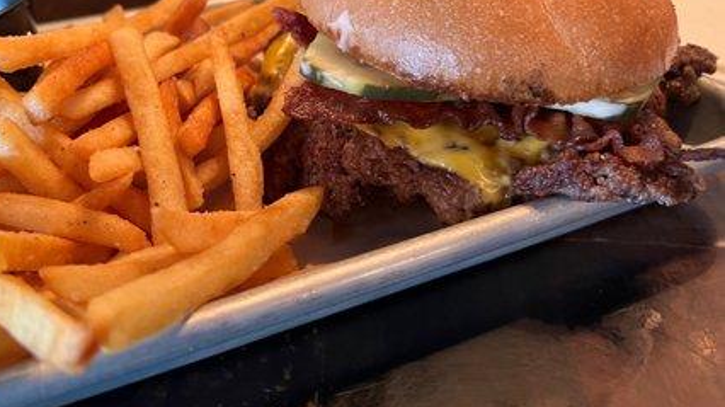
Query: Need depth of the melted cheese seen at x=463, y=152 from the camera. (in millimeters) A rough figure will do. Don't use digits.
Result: three hundred eighteen millimetres
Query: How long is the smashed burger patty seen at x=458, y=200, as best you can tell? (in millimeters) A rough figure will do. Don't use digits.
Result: one hundred thirty-one millimetres
